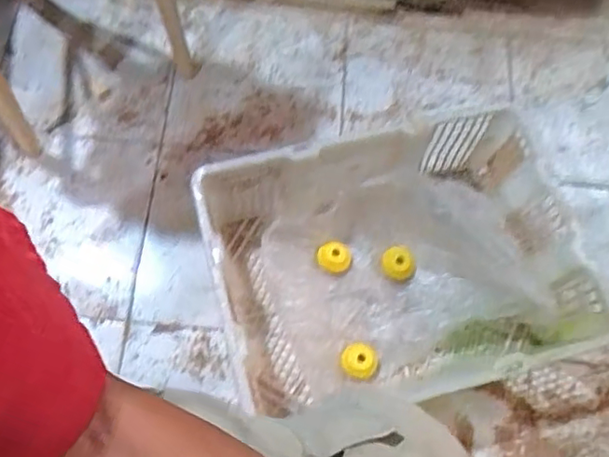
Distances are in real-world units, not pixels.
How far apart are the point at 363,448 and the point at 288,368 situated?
1.771ft

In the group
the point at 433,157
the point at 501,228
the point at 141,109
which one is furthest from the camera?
the point at 141,109

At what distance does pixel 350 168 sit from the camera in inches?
35.18

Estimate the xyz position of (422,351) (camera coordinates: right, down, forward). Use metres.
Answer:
(0.169, 0.176, 0.839)

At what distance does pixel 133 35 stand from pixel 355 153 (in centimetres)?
50.2

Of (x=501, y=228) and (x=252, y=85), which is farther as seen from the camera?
(x=252, y=85)

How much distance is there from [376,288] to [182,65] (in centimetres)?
51.1

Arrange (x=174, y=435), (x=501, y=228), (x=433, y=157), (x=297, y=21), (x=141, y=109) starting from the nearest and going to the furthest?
(x=174, y=435) < (x=501, y=228) < (x=433, y=157) < (x=141, y=109) < (x=297, y=21)

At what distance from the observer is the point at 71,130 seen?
3.235ft

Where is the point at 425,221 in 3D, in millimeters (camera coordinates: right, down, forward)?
(178, -10, 863)

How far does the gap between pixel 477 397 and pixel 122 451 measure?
0.692m

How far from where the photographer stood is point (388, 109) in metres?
1.019

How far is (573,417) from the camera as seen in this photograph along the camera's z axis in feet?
2.827

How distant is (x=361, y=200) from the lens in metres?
0.902

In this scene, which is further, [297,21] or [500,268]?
[297,21]

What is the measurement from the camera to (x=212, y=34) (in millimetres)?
1068

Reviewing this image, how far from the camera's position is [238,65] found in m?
1.051

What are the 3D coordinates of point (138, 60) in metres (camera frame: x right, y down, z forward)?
(-0.301, -0.305, 1.045)

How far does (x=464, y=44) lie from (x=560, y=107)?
20.3 centimetres

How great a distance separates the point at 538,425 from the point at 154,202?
0.671 metres

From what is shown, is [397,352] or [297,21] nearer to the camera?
[397,352]

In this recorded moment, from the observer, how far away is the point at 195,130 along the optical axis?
0.997 metres

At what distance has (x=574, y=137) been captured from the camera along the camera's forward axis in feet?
3.357
